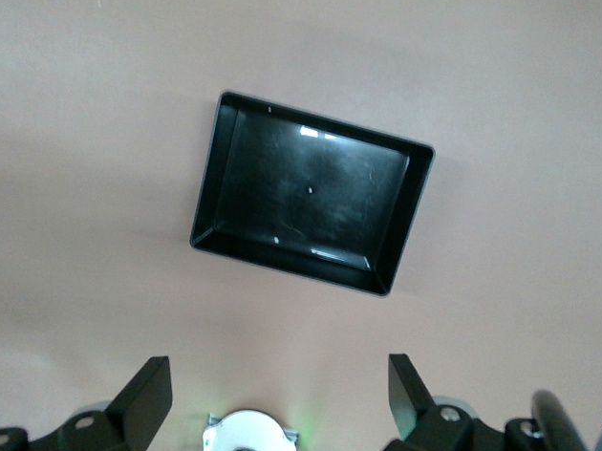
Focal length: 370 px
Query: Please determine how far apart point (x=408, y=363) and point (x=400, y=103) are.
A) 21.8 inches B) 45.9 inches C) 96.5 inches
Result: A
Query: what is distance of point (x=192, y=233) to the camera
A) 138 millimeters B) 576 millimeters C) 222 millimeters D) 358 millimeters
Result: B
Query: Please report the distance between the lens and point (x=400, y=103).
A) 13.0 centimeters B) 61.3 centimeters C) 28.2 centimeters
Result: B
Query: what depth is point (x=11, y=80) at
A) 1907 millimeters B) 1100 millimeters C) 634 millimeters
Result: C
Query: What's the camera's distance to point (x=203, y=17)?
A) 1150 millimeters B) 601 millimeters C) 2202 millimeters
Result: B
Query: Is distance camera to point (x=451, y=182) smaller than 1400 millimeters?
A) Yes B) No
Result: A
